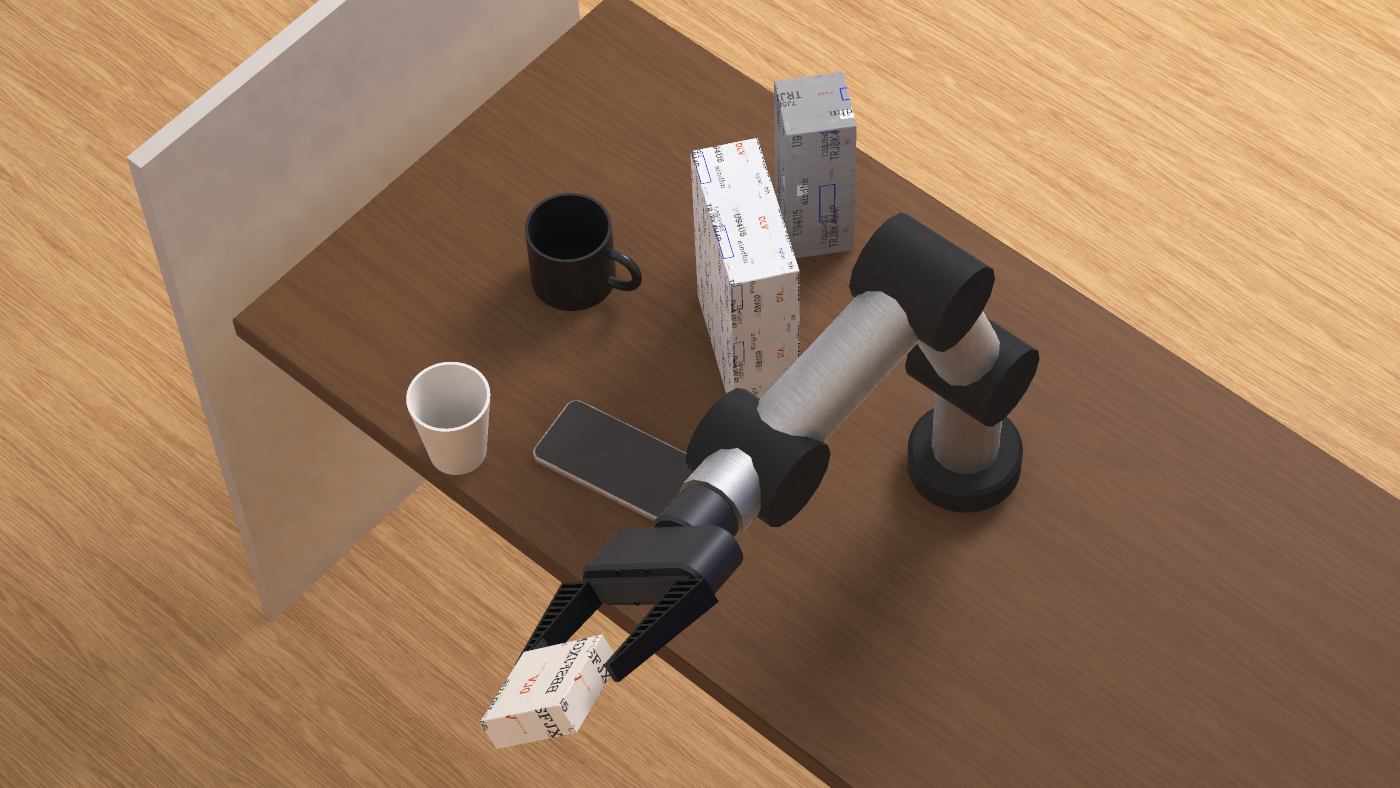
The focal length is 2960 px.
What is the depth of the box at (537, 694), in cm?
226.9
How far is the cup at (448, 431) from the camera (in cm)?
277.3
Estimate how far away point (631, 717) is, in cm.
336.7
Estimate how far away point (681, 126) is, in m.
3.01
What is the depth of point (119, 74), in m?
3.93
